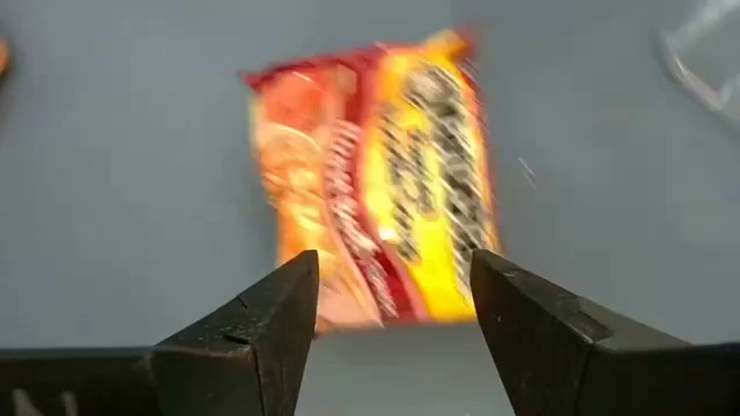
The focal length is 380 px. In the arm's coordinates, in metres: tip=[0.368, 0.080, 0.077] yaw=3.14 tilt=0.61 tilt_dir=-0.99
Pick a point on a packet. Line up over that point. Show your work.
Packet: pixel (376, 173)
Spot straight below the gripper: (434, 270)
Error right in the image ≈ -0.022 m
Error up in the image ≈ 0.038 m
Image right, in the arm's axes = (cos(yaw), sin(yaw)) = (cos(3.14), sin(3.14)) = (-1.000, 0.002)
Image up, in the arm's axes = (-sin(yaw), cos(yaw)) = (-0.002, -1.000)
Move = error right × image right + error up × image up = -0.022 × (-1.000, 0.002) + 0.038 × (-0.002, -1.000) = (0.022, -0.038) m
New position = tip + move = (0.368, 0.080) + (0.022, -0.038) = (0.390, 0.042) m
Distance to move = √(0.022² + (-0.038)²) = 0.044 m
Already lined up (within 0.02 m)? 0.044 ≥ 0.02, so no
